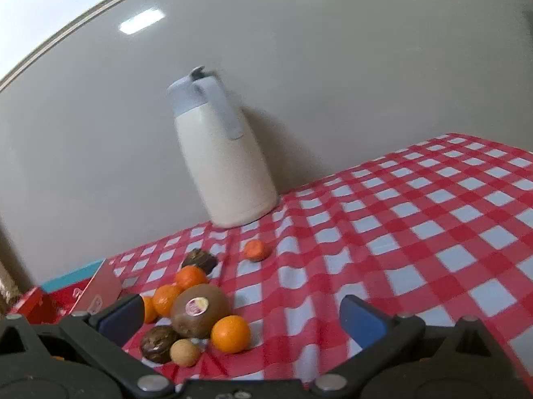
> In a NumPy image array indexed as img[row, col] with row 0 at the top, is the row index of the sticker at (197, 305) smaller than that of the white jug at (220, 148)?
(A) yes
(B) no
B
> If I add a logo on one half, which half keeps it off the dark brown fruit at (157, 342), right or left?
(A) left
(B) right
B
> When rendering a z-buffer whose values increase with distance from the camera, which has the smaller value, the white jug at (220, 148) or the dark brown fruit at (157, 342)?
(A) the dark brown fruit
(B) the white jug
A
